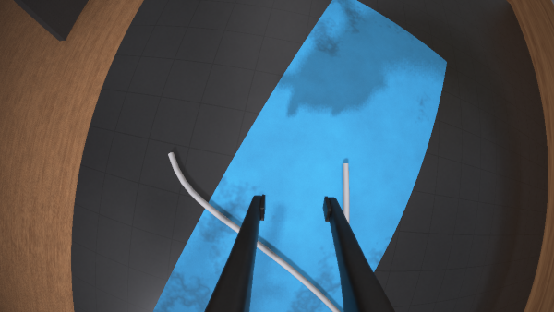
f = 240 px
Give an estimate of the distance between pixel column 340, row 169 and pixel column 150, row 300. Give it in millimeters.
271 mm.
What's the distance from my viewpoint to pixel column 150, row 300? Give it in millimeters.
217 mm.
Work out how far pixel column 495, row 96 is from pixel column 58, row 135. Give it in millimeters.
1900 mm.
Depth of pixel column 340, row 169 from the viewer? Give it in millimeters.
254 mm.
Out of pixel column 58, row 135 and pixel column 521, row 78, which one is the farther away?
Pixel column 58, row 135.
